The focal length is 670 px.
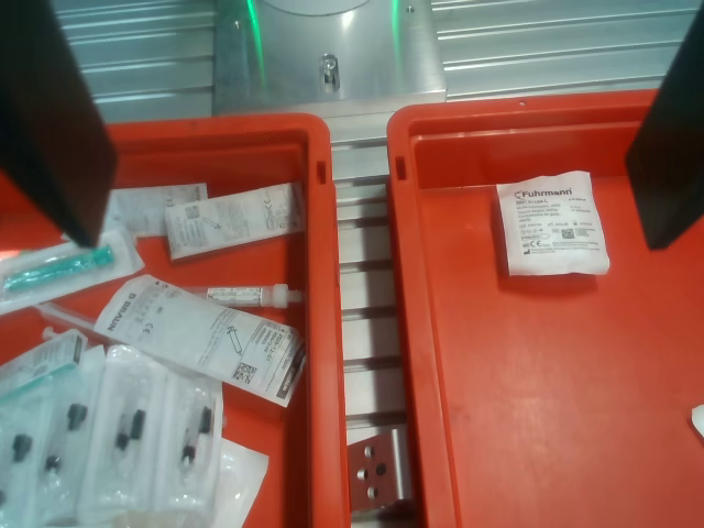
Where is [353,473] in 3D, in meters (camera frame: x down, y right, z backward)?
(0.135, 0.001, -0.419)

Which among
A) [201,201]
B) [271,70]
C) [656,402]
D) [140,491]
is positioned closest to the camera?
[140,491]

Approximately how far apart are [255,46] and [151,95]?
10.5 cm

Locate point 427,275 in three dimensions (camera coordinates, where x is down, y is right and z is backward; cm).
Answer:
(1.2, 4.7, -42.1)

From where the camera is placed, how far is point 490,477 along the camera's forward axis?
0.429m

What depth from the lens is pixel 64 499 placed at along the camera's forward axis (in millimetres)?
365

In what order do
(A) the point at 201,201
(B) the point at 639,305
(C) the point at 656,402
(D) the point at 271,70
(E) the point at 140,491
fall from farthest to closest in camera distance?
(D) the point at 271,70
(A) the point at 201,201
(B) the point at 639,305
(C) the point at 656,402
(E) the point at 140,491

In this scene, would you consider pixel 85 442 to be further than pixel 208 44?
No

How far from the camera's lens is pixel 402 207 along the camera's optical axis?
0.446 m

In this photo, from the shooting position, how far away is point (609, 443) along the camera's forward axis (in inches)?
17.18

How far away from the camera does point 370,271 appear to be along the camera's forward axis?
51.0 cm

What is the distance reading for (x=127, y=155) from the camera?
19.44 inches

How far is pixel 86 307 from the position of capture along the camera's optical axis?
0.499m

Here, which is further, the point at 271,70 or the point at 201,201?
the point at 271,70

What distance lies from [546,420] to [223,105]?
370 millimetres

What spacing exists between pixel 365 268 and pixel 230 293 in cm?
10.4

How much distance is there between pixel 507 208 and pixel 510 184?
0.098 feet

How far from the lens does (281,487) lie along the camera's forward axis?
0.429m

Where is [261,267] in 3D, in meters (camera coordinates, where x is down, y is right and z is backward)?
(0.008, -0.070, -0.511)

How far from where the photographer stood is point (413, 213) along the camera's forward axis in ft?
1.456

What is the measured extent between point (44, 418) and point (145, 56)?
0.359 metres

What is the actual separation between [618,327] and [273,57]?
376 millimetres

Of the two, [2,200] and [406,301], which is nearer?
[406,301]
